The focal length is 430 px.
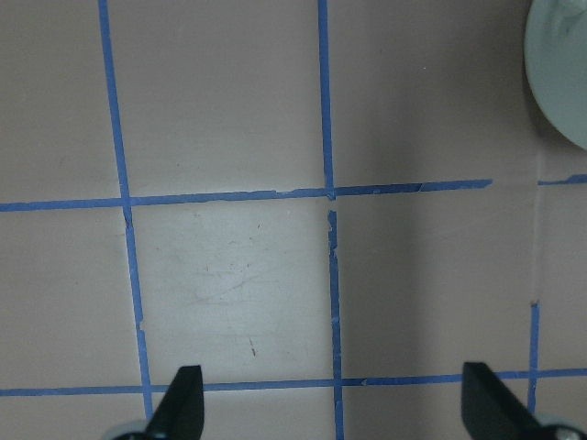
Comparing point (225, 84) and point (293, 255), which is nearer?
point (225, 84)

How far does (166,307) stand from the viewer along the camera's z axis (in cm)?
51.7

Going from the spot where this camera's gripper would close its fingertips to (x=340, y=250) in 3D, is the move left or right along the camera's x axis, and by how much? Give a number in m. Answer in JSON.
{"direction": "right", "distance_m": 0.040}

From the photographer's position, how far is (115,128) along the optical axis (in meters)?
0.483

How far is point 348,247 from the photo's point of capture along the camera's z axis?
0.502m

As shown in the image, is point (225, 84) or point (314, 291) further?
point (314, 291)

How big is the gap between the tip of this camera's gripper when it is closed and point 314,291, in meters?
0.352

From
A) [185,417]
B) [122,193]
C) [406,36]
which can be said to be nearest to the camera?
[185,417]

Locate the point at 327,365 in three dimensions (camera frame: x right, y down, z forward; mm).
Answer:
(40, 178, 527)

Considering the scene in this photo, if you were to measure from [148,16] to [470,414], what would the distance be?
485 mm

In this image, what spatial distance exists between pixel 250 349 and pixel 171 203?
8.00 inches

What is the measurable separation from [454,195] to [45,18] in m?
0.497

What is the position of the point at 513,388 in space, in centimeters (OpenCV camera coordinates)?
(27.0, 20.7, 52.8)

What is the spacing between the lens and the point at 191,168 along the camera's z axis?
489 millimetres

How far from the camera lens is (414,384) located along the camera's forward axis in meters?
0.529

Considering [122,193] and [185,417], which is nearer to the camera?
[185,417]

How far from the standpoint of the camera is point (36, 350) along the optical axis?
530mm

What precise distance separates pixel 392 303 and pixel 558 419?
0.863 ft

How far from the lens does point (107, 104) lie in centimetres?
47.9

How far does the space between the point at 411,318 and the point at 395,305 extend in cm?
2.5

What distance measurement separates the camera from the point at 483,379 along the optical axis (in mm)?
131

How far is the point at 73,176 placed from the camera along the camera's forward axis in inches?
19.41

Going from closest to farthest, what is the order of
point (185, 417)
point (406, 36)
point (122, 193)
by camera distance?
point (185, 417)
point (406, 36)
point (122, 193)

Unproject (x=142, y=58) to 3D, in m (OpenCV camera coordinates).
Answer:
(-0.169, -0.181, 0.470)

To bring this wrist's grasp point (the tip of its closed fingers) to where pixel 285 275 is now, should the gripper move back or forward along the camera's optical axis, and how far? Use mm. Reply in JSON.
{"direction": "forward", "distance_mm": 348}

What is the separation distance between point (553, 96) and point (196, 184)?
40.0cm

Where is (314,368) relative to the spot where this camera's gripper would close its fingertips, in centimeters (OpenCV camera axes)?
(1.0, 12.5, 36.8)
